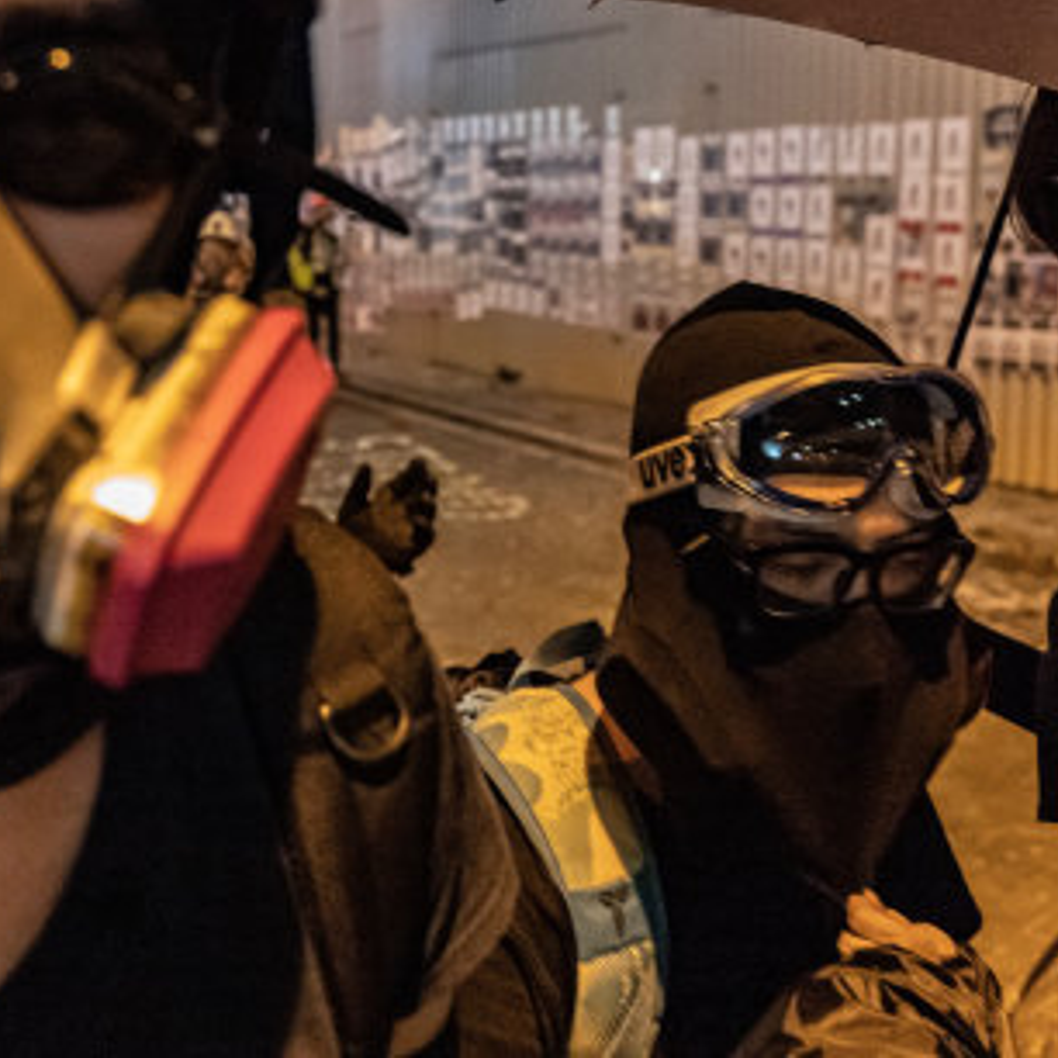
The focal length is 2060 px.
Q: Depth to the spot at pixel (115,212), please. I need it in centimeters.
A: 83.6
Q: Depth to the black face mask at (783,710), please. I need it in centimeters.
A: 130.5
Q: Depth to the spot at pixel (60,834), please. I need it in centimeters.
A: 85.4
Q: Depth to the spot at pixel (392,734), please. I need it in centimeters.
A: 90.0
Q: Depth to the spot at pixel (261,814), please. I need it in centimeters.
A: 88.2
Q: Q: distance between the black face mask at (783,710) and the spot at pixel (392,734), in centimeters?
A: 47.1
